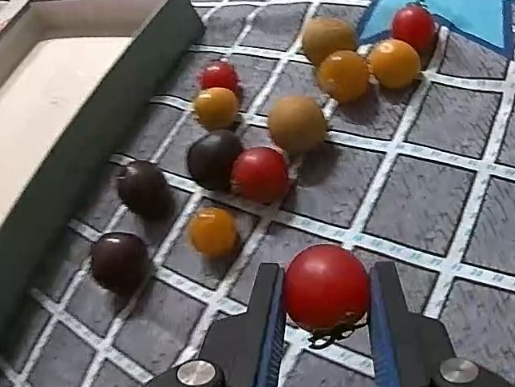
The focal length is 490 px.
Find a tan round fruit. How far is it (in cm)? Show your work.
Pixel: (297, 124)
Opposite edges: (287, 96), (305, 150)
Size in the image = √((305 − 287)² + (150 − 96)²) = 57 px
Real size ≈ 2.4 cm
Depth = focal length × real size ÷ size in the image = 490 × 2.4 ÷ 57 = 20.6 cm
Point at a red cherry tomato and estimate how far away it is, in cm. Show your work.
Pixel: (324, 282)
Opposite edges: (326, 245), (326, 330)
Size in the image = 330 − 245 = 85 px
Real size ≈ 2.1 cm
Depth = focal length × real size ÷ size in the image = 490 × 2.1 ÷ 85 = 12.1 cm
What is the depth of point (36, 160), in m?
0.275
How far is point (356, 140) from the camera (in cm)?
21.1
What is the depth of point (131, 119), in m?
0.260
